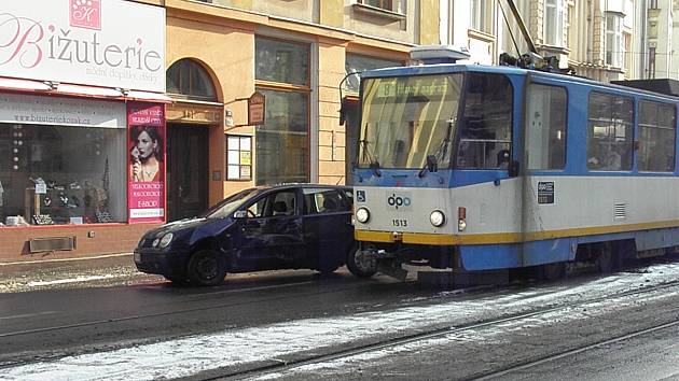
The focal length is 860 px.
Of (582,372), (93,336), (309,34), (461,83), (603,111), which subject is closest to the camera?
(582,372)

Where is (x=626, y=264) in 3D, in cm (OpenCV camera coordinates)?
(529, 136, 1584)

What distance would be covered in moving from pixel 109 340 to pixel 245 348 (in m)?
1.50

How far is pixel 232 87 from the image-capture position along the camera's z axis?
19875mm

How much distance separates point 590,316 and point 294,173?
12.7 metres

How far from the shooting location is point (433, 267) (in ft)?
39.0

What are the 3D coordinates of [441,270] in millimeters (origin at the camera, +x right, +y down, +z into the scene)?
(1403, 1106, 11859)

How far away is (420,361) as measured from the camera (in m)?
7.68

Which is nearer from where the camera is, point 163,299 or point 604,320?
point 604,320

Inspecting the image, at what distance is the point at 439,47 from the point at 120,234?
827 cm

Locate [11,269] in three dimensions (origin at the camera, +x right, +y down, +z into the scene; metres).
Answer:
(-5.85, 1.41, 15.34)

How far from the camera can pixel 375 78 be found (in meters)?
12.5

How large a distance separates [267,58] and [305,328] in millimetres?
12810

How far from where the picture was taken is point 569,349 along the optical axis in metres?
8.30

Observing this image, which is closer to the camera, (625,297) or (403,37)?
(625,297)

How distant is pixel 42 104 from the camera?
16406 millimetres

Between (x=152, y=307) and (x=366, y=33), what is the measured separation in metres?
14.3

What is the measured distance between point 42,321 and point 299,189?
5163 millimetres

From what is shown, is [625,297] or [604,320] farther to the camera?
[625,297]

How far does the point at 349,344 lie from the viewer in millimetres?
8336

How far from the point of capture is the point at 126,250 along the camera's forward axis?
1789 cm

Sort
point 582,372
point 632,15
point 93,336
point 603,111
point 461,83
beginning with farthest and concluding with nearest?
point 632,15, point 603,111, point 461,83, point 93,336, point 582,372

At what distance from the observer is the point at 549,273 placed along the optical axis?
13.4m
